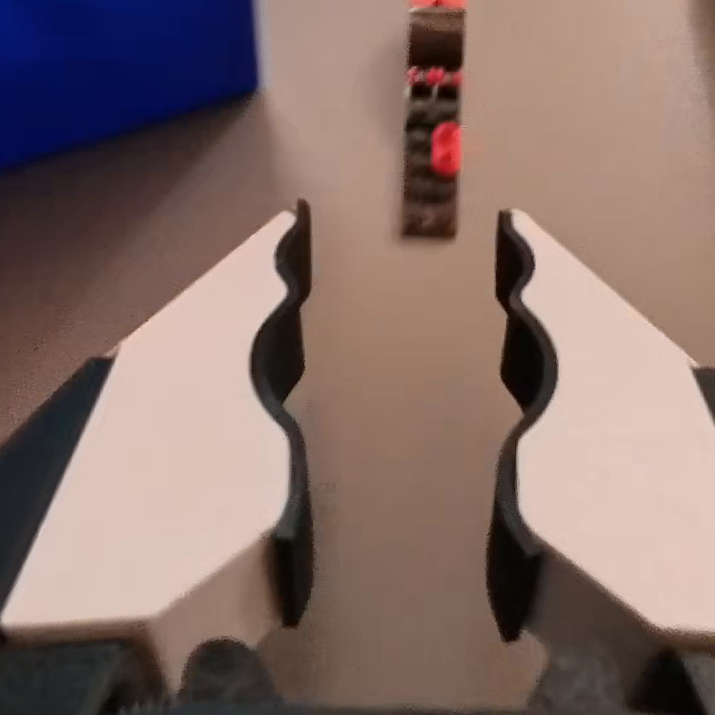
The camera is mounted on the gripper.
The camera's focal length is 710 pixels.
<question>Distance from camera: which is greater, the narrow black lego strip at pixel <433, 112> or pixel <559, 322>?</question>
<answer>narrow black lego strip at pixel <433, 112></answer>
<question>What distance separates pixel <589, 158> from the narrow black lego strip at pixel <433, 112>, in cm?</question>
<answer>4.9</answer>
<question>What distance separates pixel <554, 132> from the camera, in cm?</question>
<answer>20.7</answer>
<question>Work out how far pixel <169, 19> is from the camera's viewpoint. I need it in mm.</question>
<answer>159</answer>
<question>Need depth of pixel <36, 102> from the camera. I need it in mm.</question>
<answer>176</answer>
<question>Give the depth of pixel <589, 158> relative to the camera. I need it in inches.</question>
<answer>8.1</answer>
